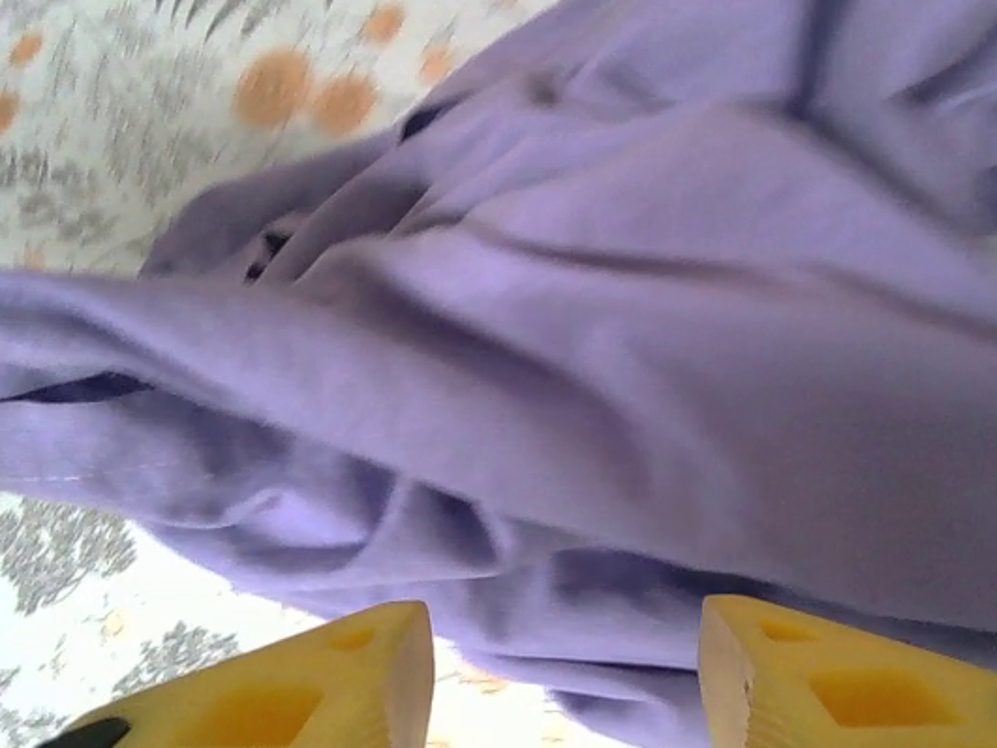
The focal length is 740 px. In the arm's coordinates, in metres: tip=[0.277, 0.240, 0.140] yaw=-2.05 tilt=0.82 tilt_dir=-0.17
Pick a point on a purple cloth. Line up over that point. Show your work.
Purple cloth: at (650, 329)
Spot straight below the gripper: (658, 620)
Error right in the picture: about 0.007 m
Error up in the picture: about 0.052 m
Picture right, in the arm's axes = (cos(yaw), sin(yaw)) = (cos(-2.05), sin(-2.05)) = (-0.461, -0.887)
Picture up, in the arm's axes = (-sin(yaw), cos(yaw)) = (0.887, -0.461)
Move = error right * picture right + error up * picture up = 0.007 * (-0.461, -0.887) + 0.052 * (0.887, -0.461) = (0.043, -0.030) m
Goal = tip + move = (0.277, 0.240) + (0.043, -0.030) = (0.320, 0.210) m
Length of the move = sqrt(0.043^2 + (-0.030)^2) = 0.052 m
Lined up to begin with (within 0.02 m)? 0.052 >= 0.02, so no
